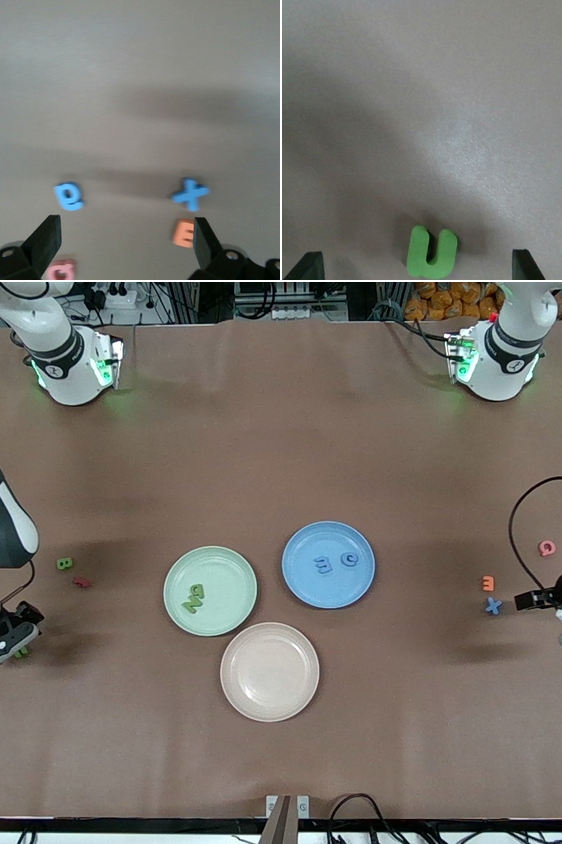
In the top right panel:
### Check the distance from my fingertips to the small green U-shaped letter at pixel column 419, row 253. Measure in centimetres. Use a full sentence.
The small green U-shaped letter at pixel column 419, row 253 sits 0.6 cm from the gripper's fingertips.

